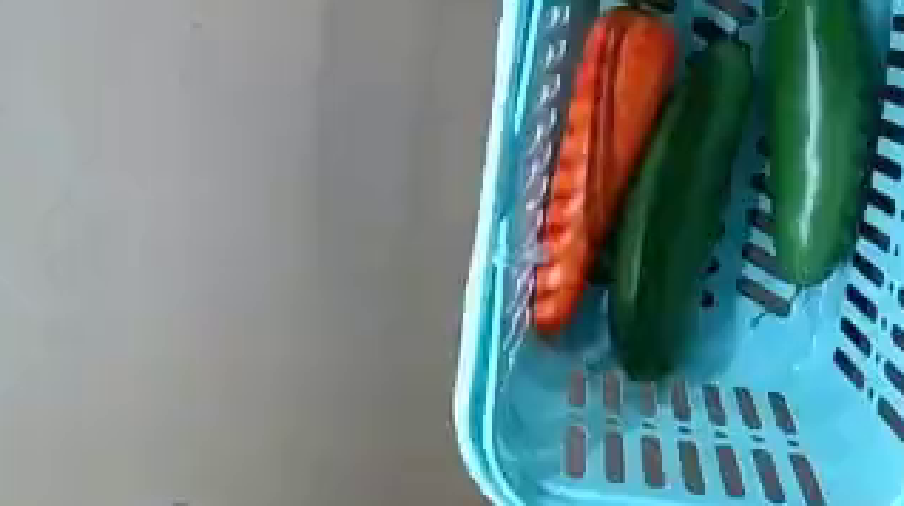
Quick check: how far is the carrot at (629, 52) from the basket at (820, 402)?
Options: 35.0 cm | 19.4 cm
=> 19.4 cm
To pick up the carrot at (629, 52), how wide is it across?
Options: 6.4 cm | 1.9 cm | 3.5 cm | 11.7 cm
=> 3.5 cm
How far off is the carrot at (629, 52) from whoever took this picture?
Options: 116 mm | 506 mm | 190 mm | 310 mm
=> 506 mm
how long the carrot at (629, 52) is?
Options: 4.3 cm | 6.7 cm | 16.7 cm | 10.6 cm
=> 16.7 cm
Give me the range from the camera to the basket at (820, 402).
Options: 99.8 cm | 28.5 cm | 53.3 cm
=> 53.3 cm
